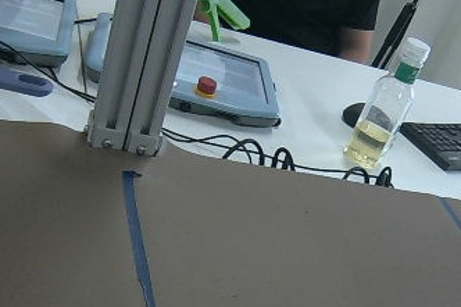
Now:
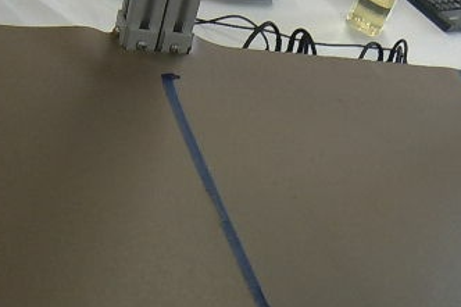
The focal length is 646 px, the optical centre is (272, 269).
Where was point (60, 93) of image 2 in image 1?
[12, 178]
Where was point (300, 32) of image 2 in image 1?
[283, 152]
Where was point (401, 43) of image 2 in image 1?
[387, 170]
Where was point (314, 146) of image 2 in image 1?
[268, 251]
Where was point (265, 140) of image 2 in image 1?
[216, 241]
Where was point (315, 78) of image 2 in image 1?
[284, 189]
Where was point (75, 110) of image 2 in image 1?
[22, 194]
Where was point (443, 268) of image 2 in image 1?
out of view
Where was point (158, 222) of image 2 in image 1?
[75, 305]
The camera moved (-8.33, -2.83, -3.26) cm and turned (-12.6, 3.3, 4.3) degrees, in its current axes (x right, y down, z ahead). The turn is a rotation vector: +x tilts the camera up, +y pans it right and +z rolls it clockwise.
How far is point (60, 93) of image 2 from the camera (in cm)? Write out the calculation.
Match in image 1: (12, 178)
Lens distortion: small
With the camera's turn undone = (12, 178) rotated by (12.6, -3.3, -4.3) degrees = (-61, 45)
Shift in x = -61 - 60 = -121 px
Pixels from centre = -61 - 272 = -333 px
Depth = (focal length · move right - pixels from centre · move ahead) / shift = (646 · (-8.33) - (-333) · (-3.26)) / (-121) = (-5381.18 - 1085.58) / (-121) = -6466.76 / (-121) = 53.4 cm
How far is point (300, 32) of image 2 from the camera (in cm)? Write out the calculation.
Match in image 1: (283, 152)
Lens distortion: small
With the camera's turn undone = (283, 152) rotated by (12.6, -3.3, -4.3) degrees = (230, -3)
Shift in x = 230 - 300 = -70 px
Pixels from centre = 230 - 272 = -42 px
Depth = (focal length · move right - pixels from centre · move ahead) / shift = (646 · (-8.33) - (-42) · (-3.26)) / (-70) = (-5381.18 - 136.92) / (-70) = -5518.1 / (-70) = 78.8 cm
